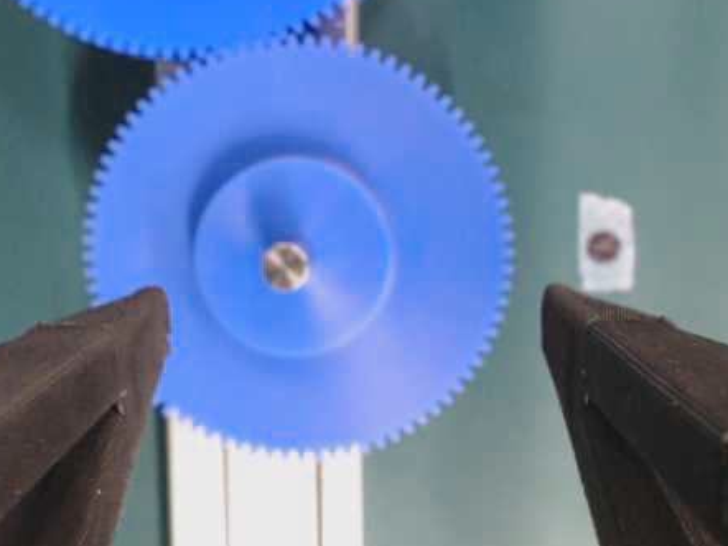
Q: Please report the distance between the lens and the small gear. A rough figure will do. Use a full sentence.
A: The camera's distance to the small gear comes out to 257 millimeters.
Q: 60 millimeters of clearance, enough for the small gear?
A: No
